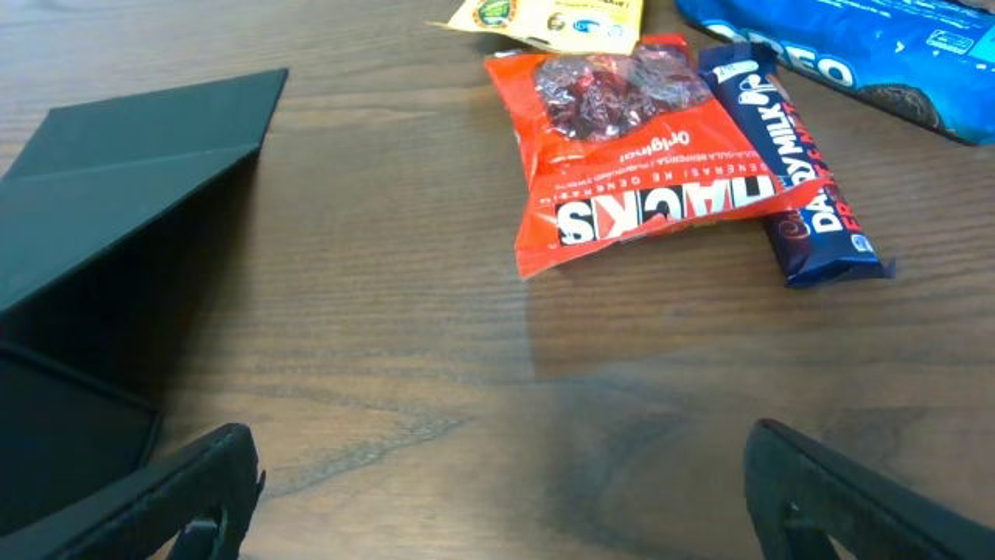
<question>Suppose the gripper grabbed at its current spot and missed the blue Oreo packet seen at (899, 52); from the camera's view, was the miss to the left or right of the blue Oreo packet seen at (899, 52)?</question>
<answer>Left.</answer>
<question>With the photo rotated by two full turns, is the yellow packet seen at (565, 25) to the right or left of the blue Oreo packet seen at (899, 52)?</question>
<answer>Left.</answer>
